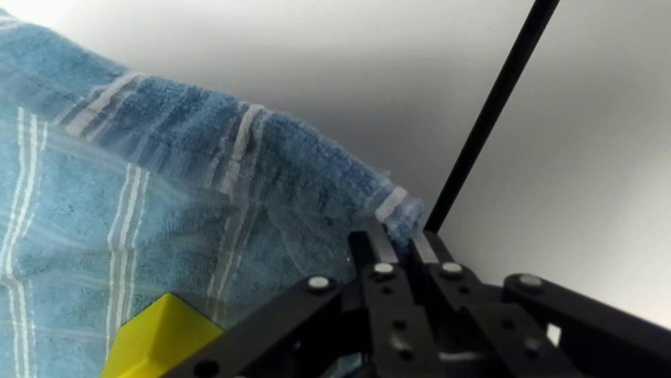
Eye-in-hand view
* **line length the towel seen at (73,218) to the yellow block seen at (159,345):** 9 centimetres
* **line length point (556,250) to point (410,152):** 11 centimetres
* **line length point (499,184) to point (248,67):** 14 centimetres
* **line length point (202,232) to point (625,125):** 23 centimetres
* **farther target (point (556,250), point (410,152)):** point (556,250)
